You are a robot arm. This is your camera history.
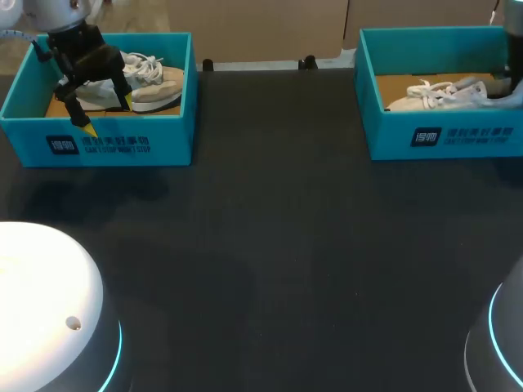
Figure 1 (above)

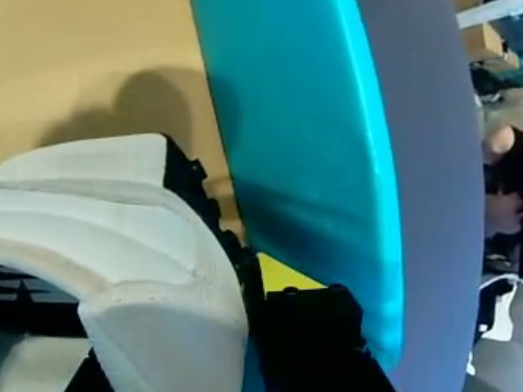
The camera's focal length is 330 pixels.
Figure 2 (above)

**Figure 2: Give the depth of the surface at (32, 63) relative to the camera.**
About 15.4 cm.

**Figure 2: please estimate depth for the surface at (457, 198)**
About 33.2 cm.

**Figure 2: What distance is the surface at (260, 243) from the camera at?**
About 20.3 cm.

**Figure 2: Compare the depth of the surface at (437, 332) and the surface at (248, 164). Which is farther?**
The surface at (437, 332).

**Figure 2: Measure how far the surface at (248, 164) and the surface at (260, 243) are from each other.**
About 5.1 cm.

